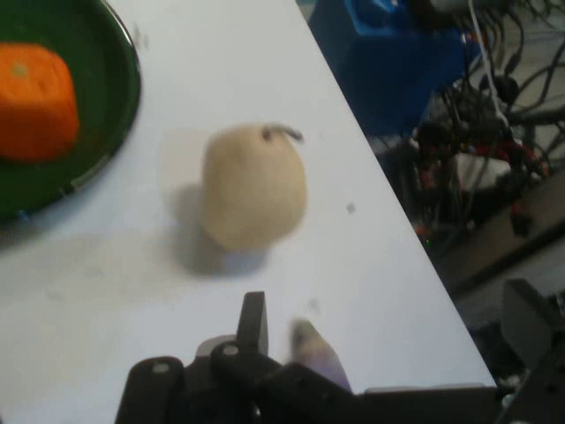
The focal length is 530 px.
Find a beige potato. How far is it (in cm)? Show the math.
Pixel: (254, 188)
Edge pixels: (202, 187), (306, 187)
Size in pixels = 306 − 202 = 104 px
True size ≈ 6.3 cm
Depth = focal length × true size / size in pixels = 530 × 6.3 / 104 = 32.1 cm
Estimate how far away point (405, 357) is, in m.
0.371
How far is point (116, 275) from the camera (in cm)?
32.9
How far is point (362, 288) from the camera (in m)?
0.384
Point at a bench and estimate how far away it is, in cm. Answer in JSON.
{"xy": [265, 88], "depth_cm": 44.1}
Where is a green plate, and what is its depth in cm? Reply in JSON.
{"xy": [106, 106], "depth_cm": 36.5}
